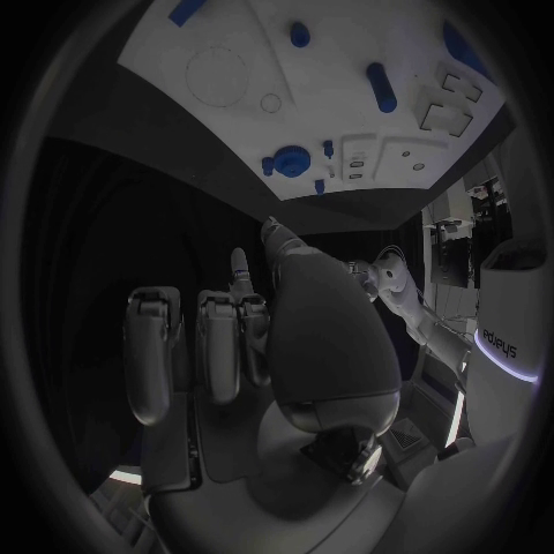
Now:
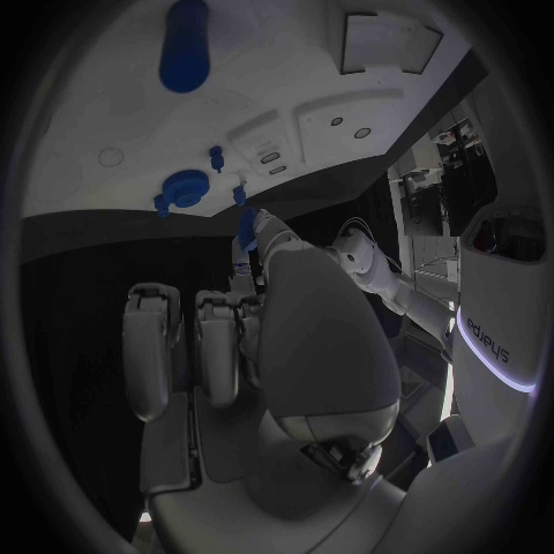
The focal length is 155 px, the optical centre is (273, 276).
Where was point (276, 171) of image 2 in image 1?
[354, 176]
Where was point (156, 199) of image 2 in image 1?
[265, 159]
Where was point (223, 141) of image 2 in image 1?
[337, 139]
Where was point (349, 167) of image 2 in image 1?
[400, 194]
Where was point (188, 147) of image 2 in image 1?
[316, 131]
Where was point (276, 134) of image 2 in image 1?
[369, 149]
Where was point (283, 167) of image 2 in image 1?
[359, 175]
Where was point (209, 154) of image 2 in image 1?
[323, 144]
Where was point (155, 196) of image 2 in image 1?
[264, 157]
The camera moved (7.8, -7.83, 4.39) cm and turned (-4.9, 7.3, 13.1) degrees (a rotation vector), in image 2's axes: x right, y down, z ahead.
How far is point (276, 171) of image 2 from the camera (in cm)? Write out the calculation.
In image 1: (354, 176)
Lens distortion: too large to triangulate
Depth ≈ 20.8 cm
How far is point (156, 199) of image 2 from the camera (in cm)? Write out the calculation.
In image 1: (265, 159)
Lens distortion: too large to triangulate
Depth ≈ 16.2 cm
